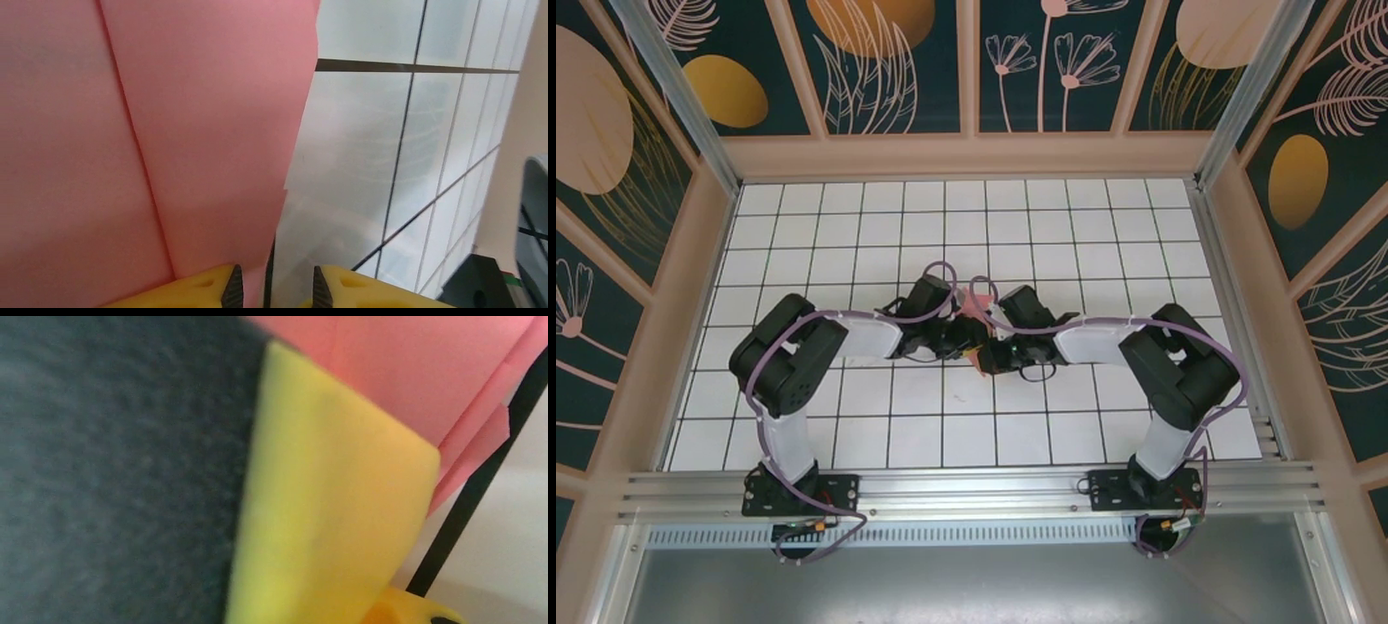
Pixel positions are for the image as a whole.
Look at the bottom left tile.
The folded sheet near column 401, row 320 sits 7 cm from the camera.
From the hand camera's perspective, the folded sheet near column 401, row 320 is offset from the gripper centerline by 6 cm up.
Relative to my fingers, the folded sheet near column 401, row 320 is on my right.
